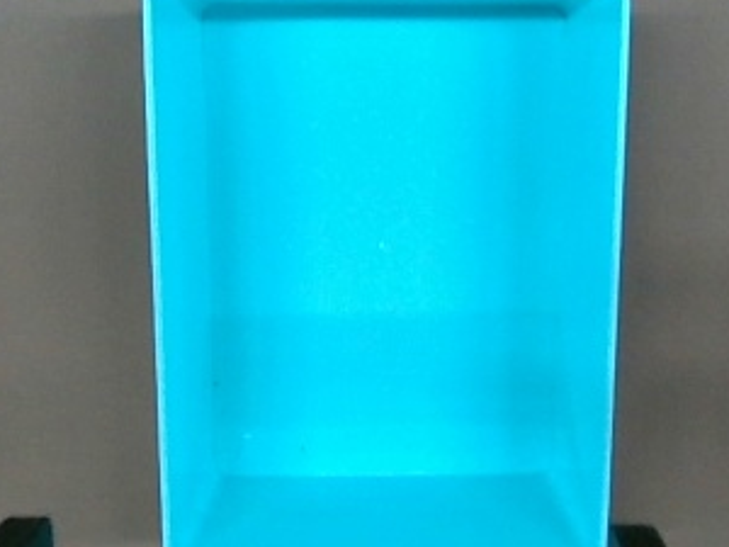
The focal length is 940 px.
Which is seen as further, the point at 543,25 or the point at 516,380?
the point at 516,380

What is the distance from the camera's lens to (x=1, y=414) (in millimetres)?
610

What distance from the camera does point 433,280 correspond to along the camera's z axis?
0.58 m

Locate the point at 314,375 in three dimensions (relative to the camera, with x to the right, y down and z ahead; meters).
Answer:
(-0.031, 0.063, 0.598)

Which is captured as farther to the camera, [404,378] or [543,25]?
[404,378]

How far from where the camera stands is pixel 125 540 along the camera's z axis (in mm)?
628

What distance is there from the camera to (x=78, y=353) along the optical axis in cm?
60.1

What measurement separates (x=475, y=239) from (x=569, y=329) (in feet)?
0.26

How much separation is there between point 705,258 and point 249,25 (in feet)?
1.04

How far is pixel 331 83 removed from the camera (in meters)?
0.56

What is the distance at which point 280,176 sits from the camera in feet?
1.87

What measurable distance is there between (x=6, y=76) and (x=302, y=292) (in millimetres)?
220

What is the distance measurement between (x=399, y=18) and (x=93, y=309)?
26.0cm

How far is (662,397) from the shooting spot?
60.2cm

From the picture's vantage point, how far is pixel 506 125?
56.3 centimetres

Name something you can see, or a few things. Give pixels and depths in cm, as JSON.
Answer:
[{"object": "bin", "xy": [166, 271], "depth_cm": 47.9}]

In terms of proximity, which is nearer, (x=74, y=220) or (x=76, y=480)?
(x=74, y=220)

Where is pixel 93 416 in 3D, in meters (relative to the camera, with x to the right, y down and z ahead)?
(-0.171, 0.090, 0.609)
